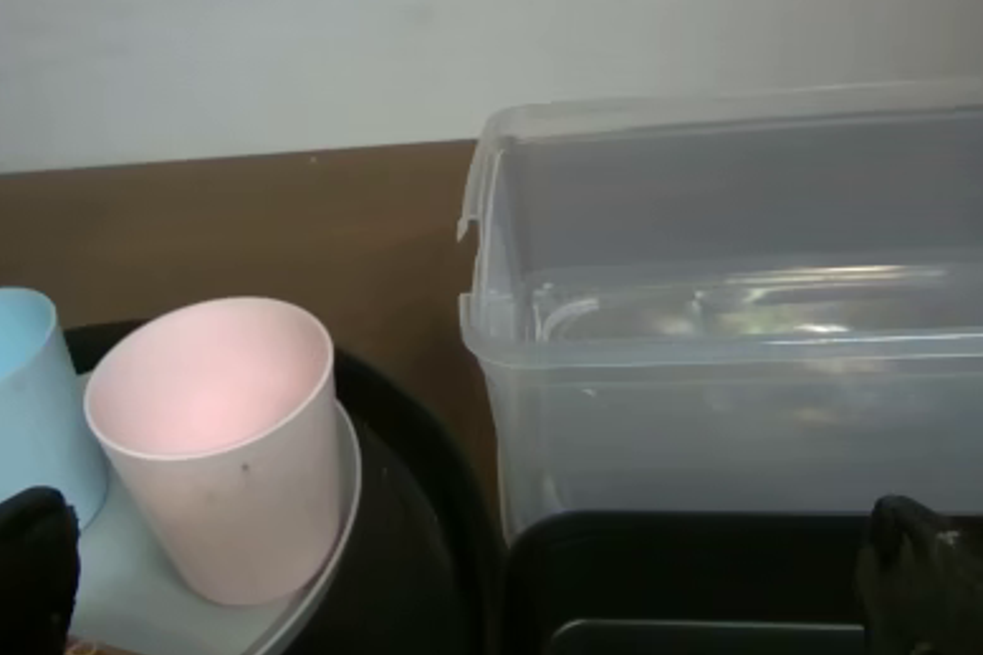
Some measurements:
The lateral correction needed for the cup at (208, 400) is to the left.
The approach-axis offset between the TCP and the cup at (208, 400) is 6 inches.
